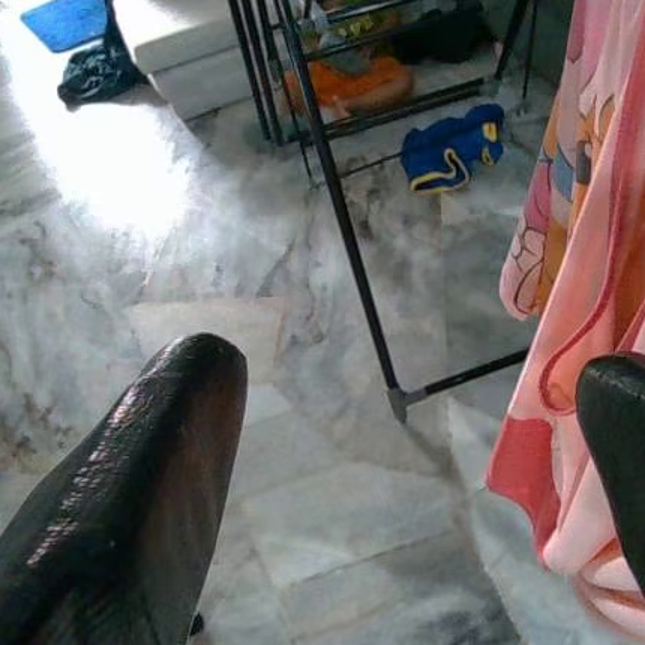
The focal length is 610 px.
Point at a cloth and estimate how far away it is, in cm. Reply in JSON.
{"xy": [440, 153], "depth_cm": 127.7}
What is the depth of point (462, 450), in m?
0.89
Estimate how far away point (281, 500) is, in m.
0.88
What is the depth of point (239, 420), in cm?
10.1
